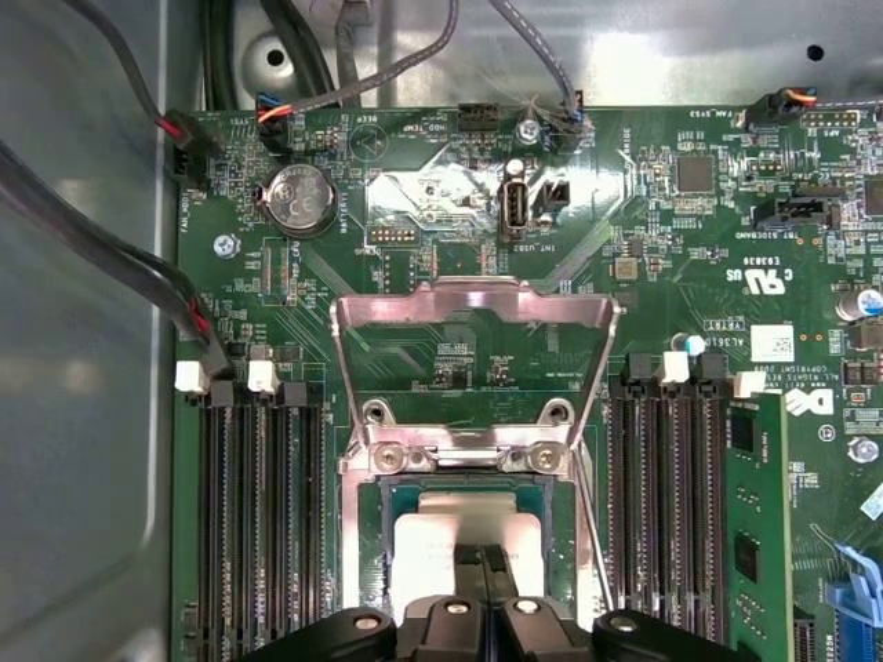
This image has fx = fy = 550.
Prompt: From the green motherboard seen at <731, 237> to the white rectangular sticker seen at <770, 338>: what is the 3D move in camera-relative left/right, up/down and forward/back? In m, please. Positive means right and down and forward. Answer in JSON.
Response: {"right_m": 0.011, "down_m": 0.031, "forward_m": -0.002}

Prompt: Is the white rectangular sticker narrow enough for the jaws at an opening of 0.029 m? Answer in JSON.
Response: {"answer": true}

